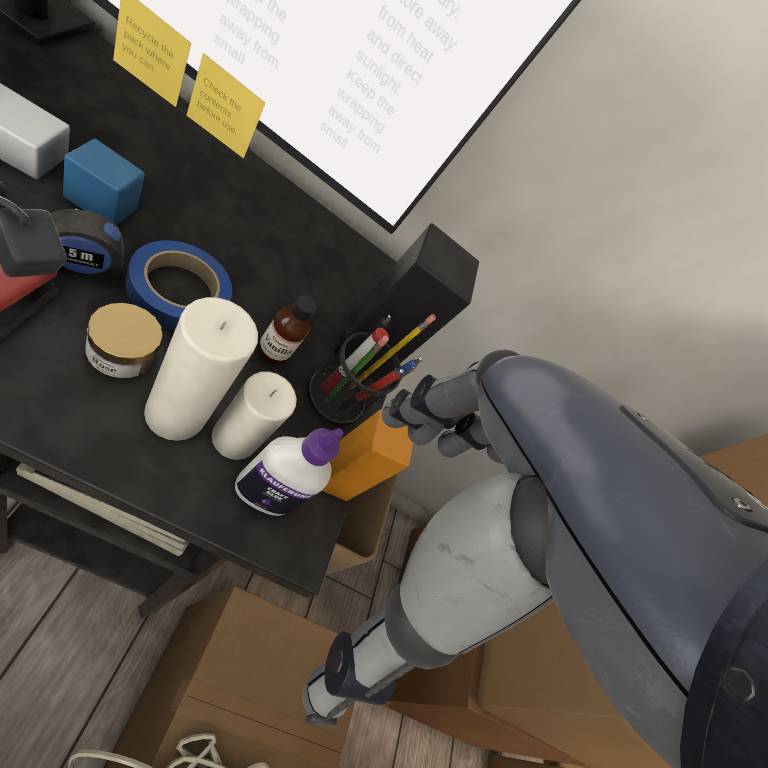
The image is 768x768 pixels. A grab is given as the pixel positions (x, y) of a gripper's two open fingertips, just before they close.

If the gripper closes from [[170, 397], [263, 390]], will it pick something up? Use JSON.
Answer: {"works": false, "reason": "slips"}

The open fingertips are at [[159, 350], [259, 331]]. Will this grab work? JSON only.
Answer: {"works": true}

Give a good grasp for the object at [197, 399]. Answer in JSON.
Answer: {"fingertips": [[163, 317], [260, 364]]}

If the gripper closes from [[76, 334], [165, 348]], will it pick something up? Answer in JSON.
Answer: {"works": true}

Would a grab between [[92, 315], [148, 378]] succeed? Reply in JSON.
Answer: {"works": false, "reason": "blocked"}

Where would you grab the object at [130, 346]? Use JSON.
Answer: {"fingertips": [[78, 340], [163, 352]]}

